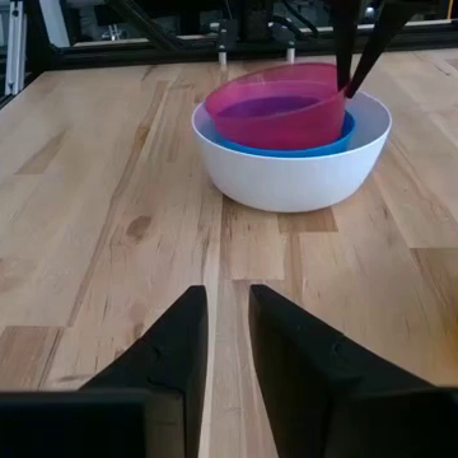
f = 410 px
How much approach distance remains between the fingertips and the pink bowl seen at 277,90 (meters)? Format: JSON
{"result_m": 0.320}

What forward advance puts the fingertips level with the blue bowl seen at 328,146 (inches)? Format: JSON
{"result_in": 8.8}

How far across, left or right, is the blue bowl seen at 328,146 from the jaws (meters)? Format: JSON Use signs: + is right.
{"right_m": 0.097}

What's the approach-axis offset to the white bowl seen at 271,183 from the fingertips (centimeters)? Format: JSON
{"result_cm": 20.2}

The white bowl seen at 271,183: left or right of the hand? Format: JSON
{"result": "right"}

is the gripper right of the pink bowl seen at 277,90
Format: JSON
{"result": false}

